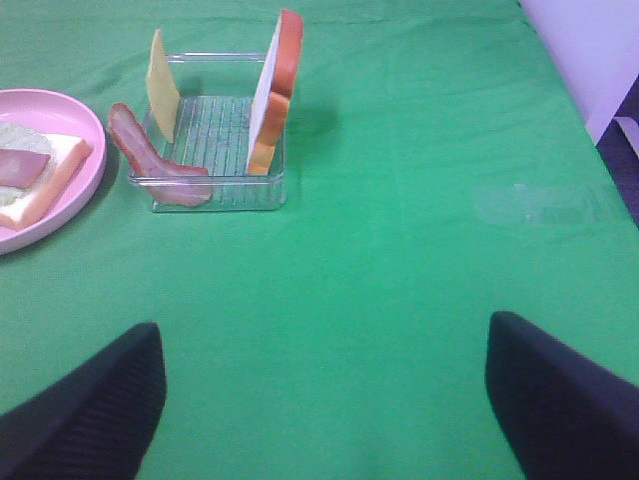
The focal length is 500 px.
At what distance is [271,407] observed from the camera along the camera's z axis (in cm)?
34.9

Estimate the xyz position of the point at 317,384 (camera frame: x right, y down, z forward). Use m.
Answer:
(-0.002, 0.116, 0.359)

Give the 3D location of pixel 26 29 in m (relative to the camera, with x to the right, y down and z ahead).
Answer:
(-0.375, -0.247, 0.645)

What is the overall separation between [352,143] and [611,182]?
0.257 m

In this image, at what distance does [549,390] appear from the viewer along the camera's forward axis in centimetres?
9.3

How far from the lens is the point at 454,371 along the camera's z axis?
367 mm

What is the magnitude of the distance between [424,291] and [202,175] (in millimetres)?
219

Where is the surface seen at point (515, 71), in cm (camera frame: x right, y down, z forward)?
(23.8, -18.3, 61.1)

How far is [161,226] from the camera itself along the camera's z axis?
0.448 m

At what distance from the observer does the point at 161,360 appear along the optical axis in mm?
118

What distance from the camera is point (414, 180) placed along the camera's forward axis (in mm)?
491

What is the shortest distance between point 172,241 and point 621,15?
1.839 ft

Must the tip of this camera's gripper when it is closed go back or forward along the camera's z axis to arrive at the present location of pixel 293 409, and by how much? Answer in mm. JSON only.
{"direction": "forward", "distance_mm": 227}

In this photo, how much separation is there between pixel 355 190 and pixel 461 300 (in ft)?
0.476

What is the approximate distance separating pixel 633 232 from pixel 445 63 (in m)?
0.293

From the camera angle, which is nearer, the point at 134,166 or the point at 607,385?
the point at 607,385

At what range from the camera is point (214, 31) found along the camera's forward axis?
0.654 m

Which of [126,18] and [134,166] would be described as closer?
[134,166]

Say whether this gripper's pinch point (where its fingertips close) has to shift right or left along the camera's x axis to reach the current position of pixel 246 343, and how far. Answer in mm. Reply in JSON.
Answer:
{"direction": "left", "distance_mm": 56}

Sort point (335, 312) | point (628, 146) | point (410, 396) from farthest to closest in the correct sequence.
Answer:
1. point (628, 146)
2. point (335, 312)
3. point (410, 396)

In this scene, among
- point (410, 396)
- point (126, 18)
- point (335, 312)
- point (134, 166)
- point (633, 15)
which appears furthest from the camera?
point (126, 18)

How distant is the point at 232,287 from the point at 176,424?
0.111 metres

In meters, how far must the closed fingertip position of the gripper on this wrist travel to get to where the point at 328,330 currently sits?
0.271

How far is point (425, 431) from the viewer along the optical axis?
1.115ft

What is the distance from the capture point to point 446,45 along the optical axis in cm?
64.4

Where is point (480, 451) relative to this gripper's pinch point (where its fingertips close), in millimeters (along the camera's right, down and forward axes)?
(106, 119, 212)

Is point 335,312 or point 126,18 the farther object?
point 126,18
